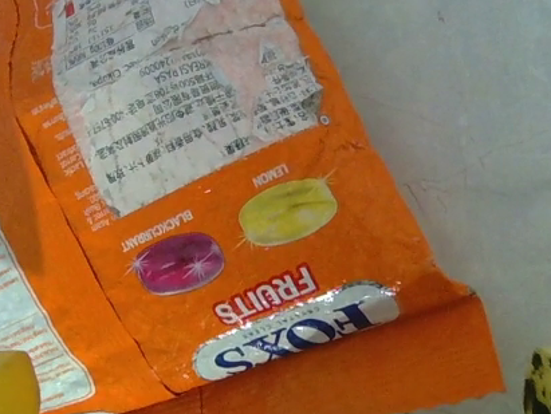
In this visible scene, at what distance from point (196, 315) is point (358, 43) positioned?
0.079 meters

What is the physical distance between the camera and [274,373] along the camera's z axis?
0.111 m

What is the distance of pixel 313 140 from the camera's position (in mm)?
98

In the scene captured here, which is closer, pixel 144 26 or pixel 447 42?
pixel 144 26

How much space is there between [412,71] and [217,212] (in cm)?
6.1

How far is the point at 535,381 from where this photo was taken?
9.1 cm

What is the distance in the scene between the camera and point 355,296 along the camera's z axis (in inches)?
3.84

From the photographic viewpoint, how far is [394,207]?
0.323ft

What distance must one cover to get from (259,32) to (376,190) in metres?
0.038

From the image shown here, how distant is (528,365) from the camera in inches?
4.14

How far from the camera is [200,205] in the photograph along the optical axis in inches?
3.88

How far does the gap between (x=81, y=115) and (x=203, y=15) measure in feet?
0.102

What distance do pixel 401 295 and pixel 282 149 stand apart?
0.035 meters

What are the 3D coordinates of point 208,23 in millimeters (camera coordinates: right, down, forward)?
(-13, -36, 101)

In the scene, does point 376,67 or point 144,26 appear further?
point 376,67

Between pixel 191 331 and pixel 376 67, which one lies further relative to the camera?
pixel 376 67

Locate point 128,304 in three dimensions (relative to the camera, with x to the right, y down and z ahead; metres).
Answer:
(-0.029, 0.019, 0.105)

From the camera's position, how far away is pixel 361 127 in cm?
10.3

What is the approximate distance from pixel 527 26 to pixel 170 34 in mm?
78

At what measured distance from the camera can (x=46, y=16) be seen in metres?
0.110

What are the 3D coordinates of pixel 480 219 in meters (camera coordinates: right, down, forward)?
(0.044, 0.003, 0.113)
